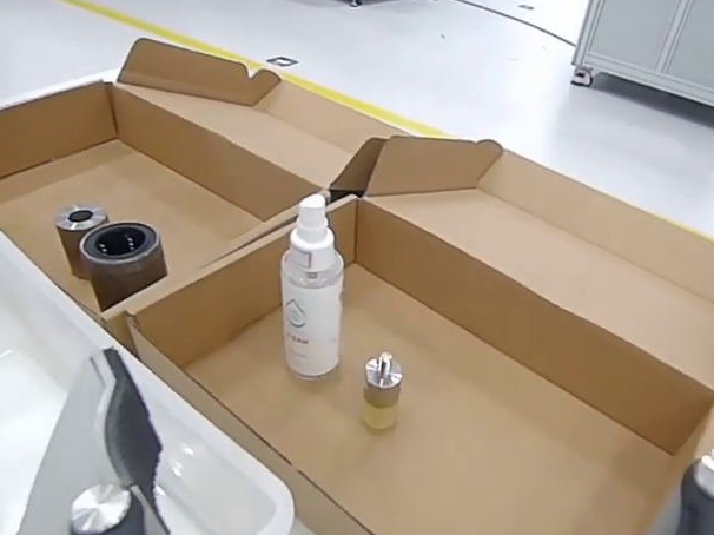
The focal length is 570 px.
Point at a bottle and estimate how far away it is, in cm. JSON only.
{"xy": [312, 296], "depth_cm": 36.0}
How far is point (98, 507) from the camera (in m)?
0.082
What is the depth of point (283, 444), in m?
0.366
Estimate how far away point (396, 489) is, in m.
0.352
